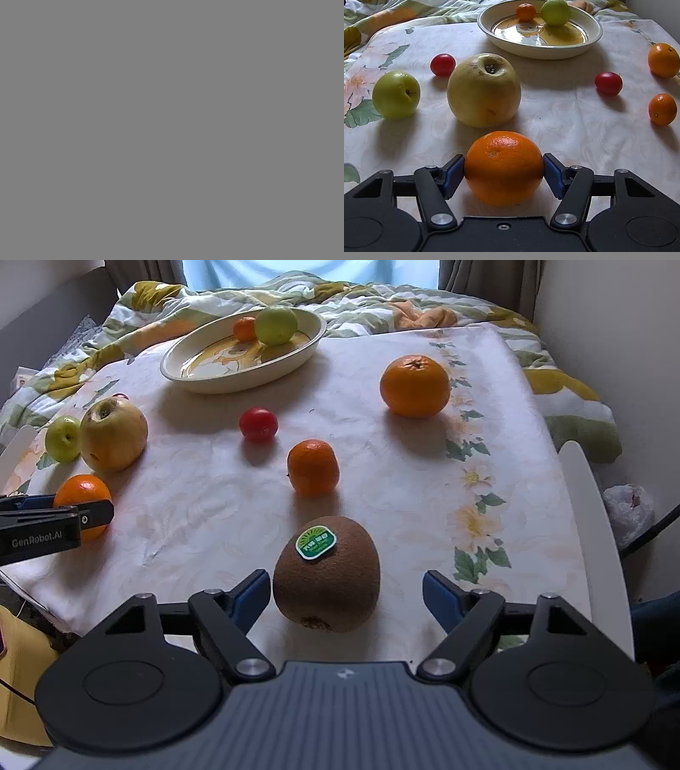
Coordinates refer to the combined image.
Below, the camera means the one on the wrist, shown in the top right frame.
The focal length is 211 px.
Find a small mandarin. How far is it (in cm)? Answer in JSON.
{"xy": [526, 12], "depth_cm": 33.0}
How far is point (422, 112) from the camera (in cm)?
21.5
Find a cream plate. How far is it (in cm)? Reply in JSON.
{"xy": [540, 49], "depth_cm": 23.6}
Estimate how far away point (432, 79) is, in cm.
25.1
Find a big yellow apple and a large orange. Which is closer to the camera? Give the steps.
Big yellow apple: at (483, 90), depth ≈ 16.6 cm
Large orange: at (503, 167), depth ≈ 11.7 cm
Depths: 11.7 < 16.6
Closer to the camera: large orange
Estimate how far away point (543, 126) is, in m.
0.200
